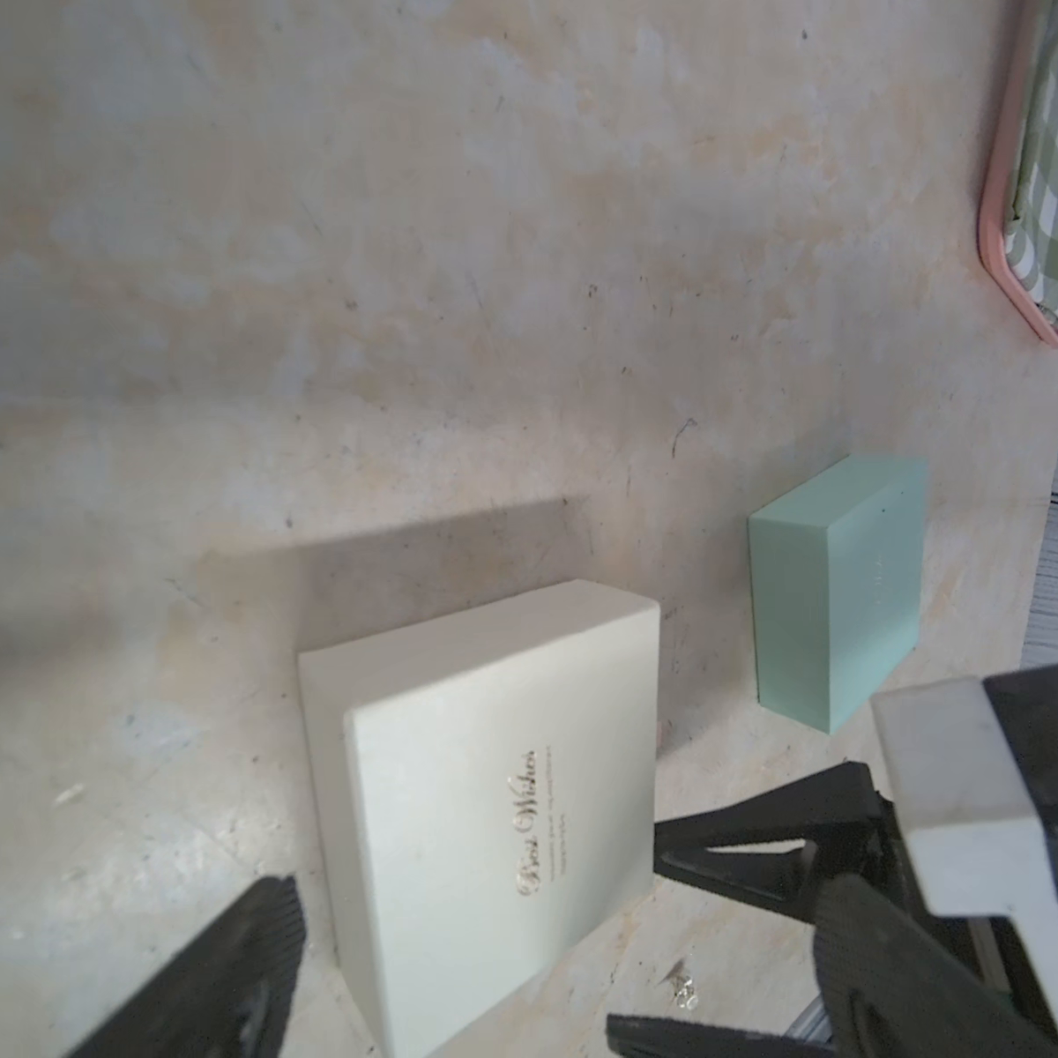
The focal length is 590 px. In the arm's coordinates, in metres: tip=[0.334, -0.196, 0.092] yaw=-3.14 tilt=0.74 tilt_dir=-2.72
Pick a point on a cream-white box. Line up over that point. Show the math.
Cream-white box: pixel (482, 718)
Going straight down, the gripper lands at: (414, 779)
Gap right in the image ≈ 0.017 m
Gap up in the image ≈ 0.009 m
Image right, in the arm's axes = (cos(yaw), sin(yaw)) = (cos(-3.14), sin(-3.14)) = (-1.000, -0.002)
Image up, in the arm's axes = (-sin(yaw), cos(yaw)) = (0.002, -1.000)
Move = gap right × image right + gap up × image up = 0.017 × (-1.000, -0.002) + 0.009 × (0.002, -1.000) = (-0.017, -0.009) m
Target = tip + move = (0.334, -0.196) + (-0.017, -0.009) = (0.317, -0.205) m
Length of the move = √((-0.017)² + (-0.009)²) = 0.019 m
Lined up already (within 0.02 m)? 0.019 < 0.02, so yes
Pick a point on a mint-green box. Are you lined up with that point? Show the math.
Mint-green box: pixel (835, 538)
Going straight down, the gripper lands at: (414, 779)
Gap right in the image ≈ 0.184 m
Gap up in the image ≈ 0.032 m
Image right, in the arm's axes = (cos(yaw), sin(yaw)) = (cos(-3.14), sin(-3.14)) = (-1.000, -0.002)
Image up, in the arm's axes = (-sin(yaw), cos(yaw)) = (0.002, -1.000)
Move = gap right × image right + gap up × image up = 0.184 × (-1.000, -0.002) + 0.032 × (0.002, -1.000) = (-0.184, -0.032) m
Target = tip + move = (0.334, -0.196) + (-0.184, -0.032) = (0.150, -0.228) m
Length of the move = √((-0.184)² + (-0.032)²) = 0.187 m
Lined up (within 0.02 m)? 0.187 ≥ 0.02, so no
